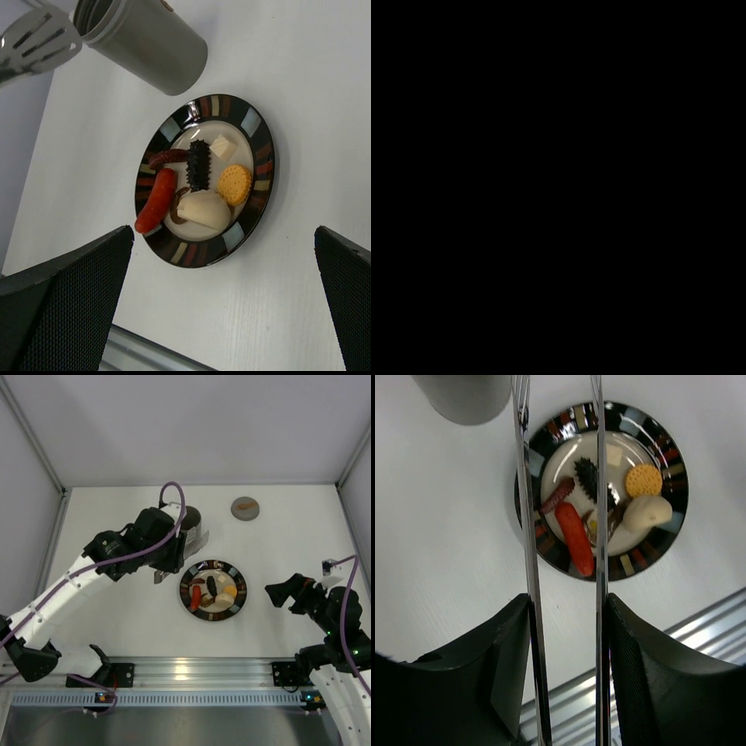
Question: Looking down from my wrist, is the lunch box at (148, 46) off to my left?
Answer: yep

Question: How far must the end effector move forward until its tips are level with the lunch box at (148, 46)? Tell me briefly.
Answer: 31.4 centimeters.

